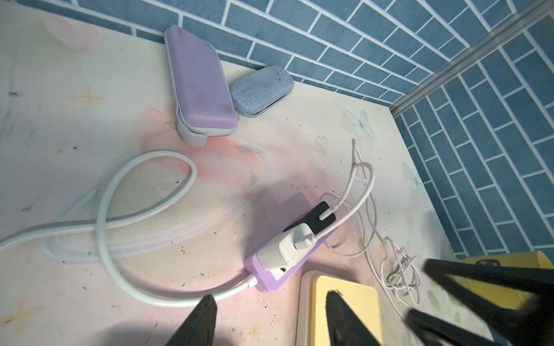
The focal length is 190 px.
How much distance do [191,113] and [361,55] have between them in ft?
1.363

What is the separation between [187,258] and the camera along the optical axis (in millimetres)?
224

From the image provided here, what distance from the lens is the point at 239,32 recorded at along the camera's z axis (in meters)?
0.326

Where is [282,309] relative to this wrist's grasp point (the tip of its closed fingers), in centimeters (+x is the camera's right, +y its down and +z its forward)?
(1.5, 10.4, 16.2)

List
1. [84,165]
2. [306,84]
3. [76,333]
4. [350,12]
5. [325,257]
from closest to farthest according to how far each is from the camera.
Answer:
[76,333] < [84,165] < [325,257] < [350,12] < [306,84]

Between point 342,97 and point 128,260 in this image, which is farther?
point 342,97

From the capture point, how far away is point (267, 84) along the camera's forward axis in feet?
1.146

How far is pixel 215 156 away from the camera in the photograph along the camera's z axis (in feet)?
0.929

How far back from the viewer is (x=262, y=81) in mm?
346

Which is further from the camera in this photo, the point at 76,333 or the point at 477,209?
the point at 477,209

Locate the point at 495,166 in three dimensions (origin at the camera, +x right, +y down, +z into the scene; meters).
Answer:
(0.582, -0.046, 0.502)

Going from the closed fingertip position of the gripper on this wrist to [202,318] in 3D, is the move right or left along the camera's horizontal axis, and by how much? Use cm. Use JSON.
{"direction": "left", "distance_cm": 2.7}

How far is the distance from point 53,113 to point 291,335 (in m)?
0.368

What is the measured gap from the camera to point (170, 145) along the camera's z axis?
0.257 m

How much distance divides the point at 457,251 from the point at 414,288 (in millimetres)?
298

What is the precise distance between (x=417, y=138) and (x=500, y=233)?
1.026 feet

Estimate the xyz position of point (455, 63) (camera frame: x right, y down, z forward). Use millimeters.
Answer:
(513, -317, 539)

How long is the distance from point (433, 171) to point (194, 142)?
2.320ft

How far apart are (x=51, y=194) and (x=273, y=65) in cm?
37.4

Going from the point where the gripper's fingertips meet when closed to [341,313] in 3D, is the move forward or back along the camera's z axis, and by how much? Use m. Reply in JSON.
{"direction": "back", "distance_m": 0.020}

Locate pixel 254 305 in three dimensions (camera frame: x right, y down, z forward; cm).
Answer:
(-2.0, 14.0, 24.3)

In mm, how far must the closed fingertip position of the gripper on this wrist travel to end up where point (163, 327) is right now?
168

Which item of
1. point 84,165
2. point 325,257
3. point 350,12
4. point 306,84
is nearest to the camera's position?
point 84,165

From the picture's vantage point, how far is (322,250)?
321mm

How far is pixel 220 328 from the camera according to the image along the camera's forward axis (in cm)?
21.7

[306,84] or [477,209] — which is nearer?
[306,84]

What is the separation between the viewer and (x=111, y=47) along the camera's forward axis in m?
0.264
